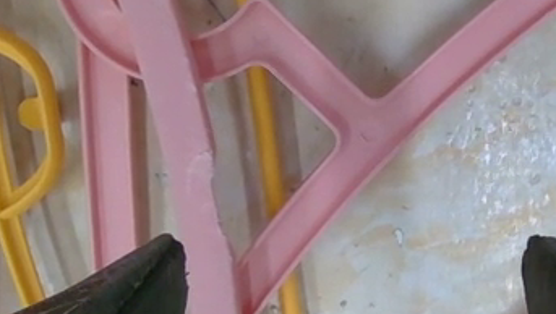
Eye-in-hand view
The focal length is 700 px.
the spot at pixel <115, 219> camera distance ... 24.9 cm
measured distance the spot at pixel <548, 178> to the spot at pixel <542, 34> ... 5.1 cm
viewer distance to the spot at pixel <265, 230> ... 22.9 cm
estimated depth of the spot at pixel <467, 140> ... 23.9 cm
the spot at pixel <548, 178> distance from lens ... 23.8 cm
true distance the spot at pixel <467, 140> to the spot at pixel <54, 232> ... 14.9 cm
